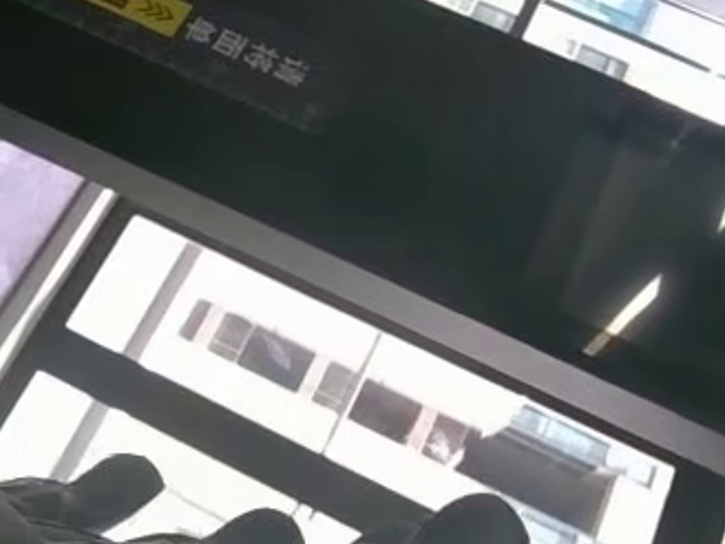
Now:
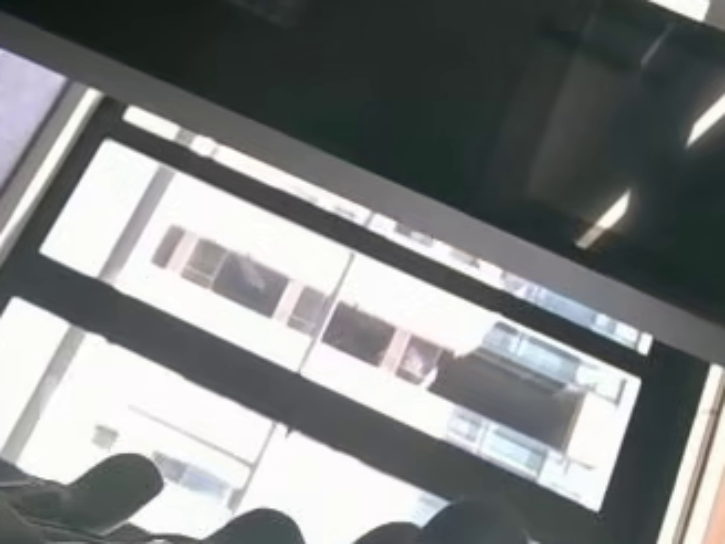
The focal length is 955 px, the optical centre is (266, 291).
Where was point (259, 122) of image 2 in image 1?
[282, 230]
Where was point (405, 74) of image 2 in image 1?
[432, 182]
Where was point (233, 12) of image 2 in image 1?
[257, 117]
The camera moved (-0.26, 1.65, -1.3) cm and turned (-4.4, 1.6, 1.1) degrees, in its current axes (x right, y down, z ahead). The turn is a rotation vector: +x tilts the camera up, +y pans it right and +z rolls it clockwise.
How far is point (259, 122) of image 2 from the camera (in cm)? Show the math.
Match in image 1: (282, 230)
Lens distortion: small
Without the rotation = (282, 230) rotated by (4.4, -1.6, -1.1) degrees = (253, 156)
Shift in y = 156 - 122 = 34 px
Pixels from centre = 156 - 291 = -135 px
Depth = (focal length * move down - pixels from centre * move ahead) / shift = (955 * 1.65 - (-135) * (-1.3)) / 34 = (1575.75 - 175.5) / 34 = 1400.25 / 34 = 41.2 cm
